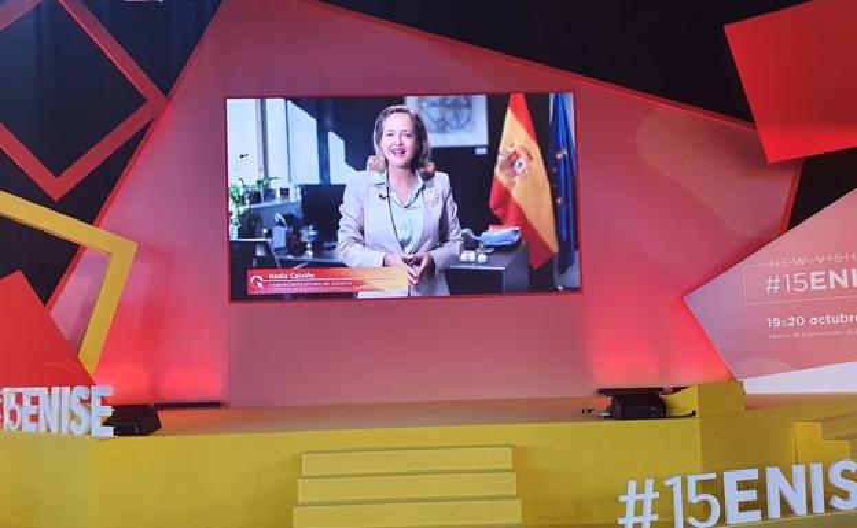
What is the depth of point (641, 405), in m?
6.680
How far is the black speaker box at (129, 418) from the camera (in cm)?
661.7
